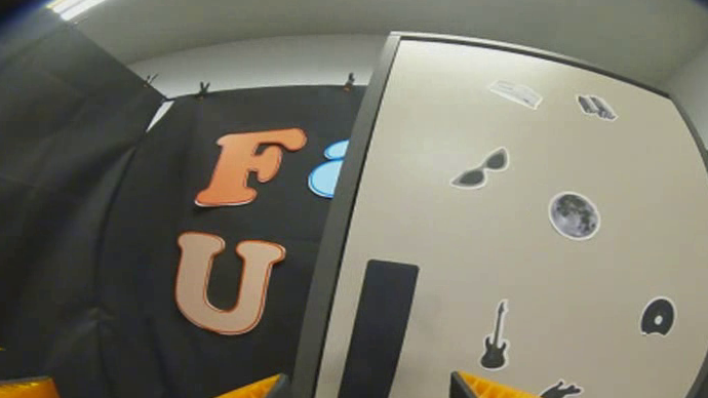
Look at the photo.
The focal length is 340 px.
Check the photo: how much farther is point column 509, row 162 than the shut cabinet door at column 533, row 285? Tell me briefly.
Around 0.043 meters, I think.
Check the photo: how much farther is point column 455, row 102 than point column 377, row 384? Tell me briefly.
Around 0.092 meters, I think.
Check the photo: how much farther is point column 287, row 220 than point column 428, row 69? Tell me briefly.
Around 0.500 meters, I think.
Check the photo: how much farther is point column 213, row 202 than point column 418, row 156? Tell me briefly.
Around 0.597 meters, I think.
